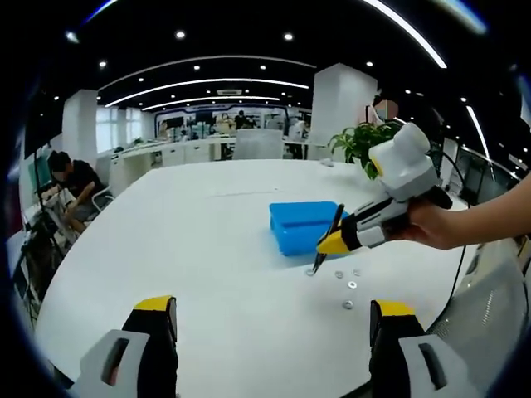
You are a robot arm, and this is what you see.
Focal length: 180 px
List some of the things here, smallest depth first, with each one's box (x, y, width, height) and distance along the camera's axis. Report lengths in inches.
- white desk: [35, 160, 425, 238], 7.8 in
- blue plastic box: [270, 201, 69, 55], 15.8 in
- green potted plant: [329, 121, 73, 59], 25.9 in
- gray office chair: [233, 129, 51, 31], 57.8 in
- white desk: [110, 138, 126, 58], 78.1 in
- white pillar: [309, 64, 69, 80], 84.0 in
- white desk: [283, 139, 48, 21], 113.8 in
- white pillar: [141, 112, 14, 28], 159.6 in

